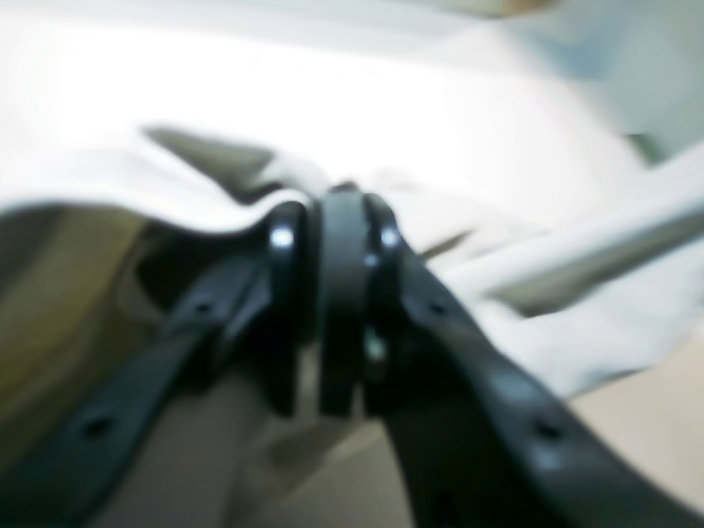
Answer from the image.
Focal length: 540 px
From this vantage point, how far off is the point at (59,69)?
Answer: 48.5 cm.
If you measured from the camera, would the point at (609,36) or the point at (82,47) be closer?
Answer: The point at (82,47).
Camera distance of the point at (74,64)?
Answer: 49.5 cm.
Give me the depth of the point at (347,20).
Answer: 70.7 cm.
